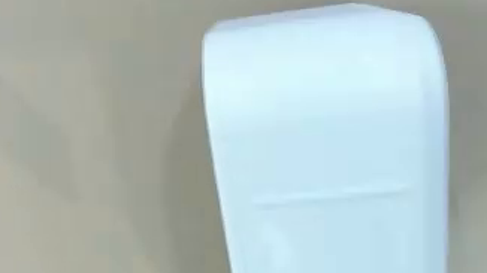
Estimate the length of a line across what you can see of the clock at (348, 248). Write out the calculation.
Physical size ≈ 4.7 cm
Opposite edges: (229, 258), (446, 241)
Size in the image = √((446 − 229)² + (258 − 241)²) = 218 px
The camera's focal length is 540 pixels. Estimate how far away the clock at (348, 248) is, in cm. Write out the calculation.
Distance = focal length × physical size / size in the image = 540 × 4.7 / 218 = 11.6 cm
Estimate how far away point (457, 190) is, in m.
0.187
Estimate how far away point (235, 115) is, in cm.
10.0
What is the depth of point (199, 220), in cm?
18.2
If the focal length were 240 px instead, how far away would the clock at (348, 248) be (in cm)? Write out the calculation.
Distance = focal length × physical size / size in the image = 240 × 4.7 / 218 = 5.2 cm
